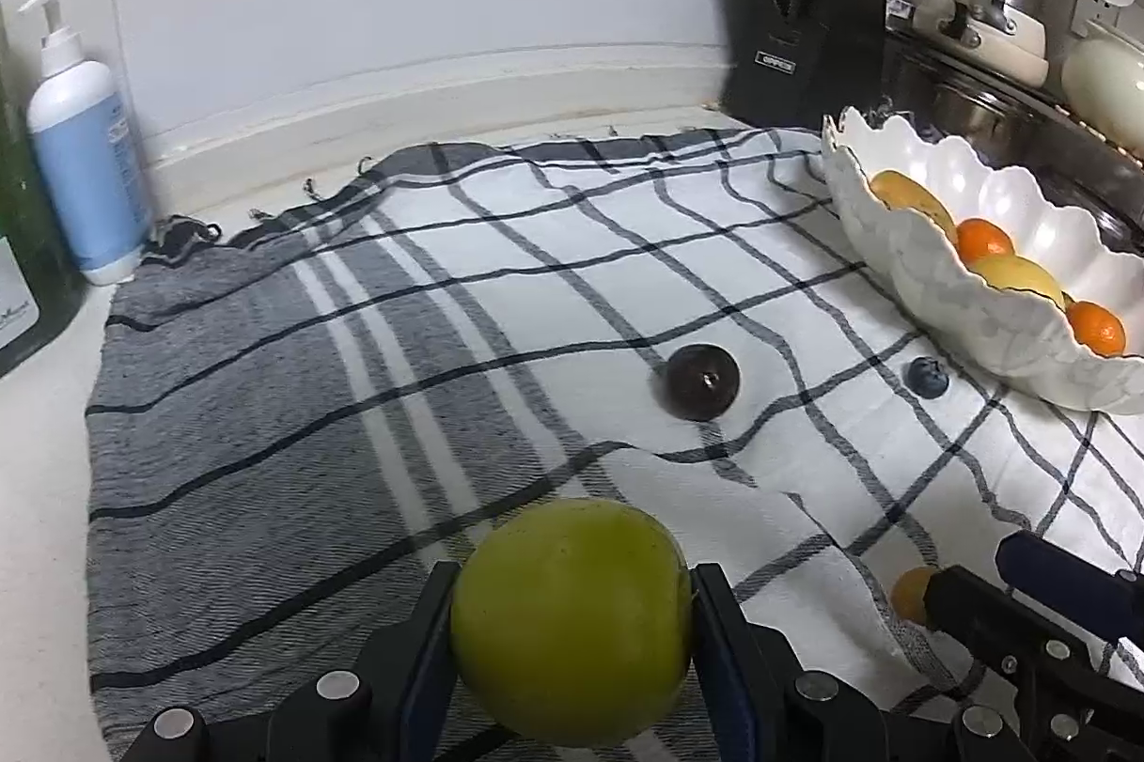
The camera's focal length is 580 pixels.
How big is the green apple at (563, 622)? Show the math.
Physical span ≈ 4.1 cm
Edges: (451, 622), (689, 622)
Apparent span = 689 - 451 = 238 px
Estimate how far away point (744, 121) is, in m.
0.477
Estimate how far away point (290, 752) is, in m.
0.059
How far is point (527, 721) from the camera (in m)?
0.089
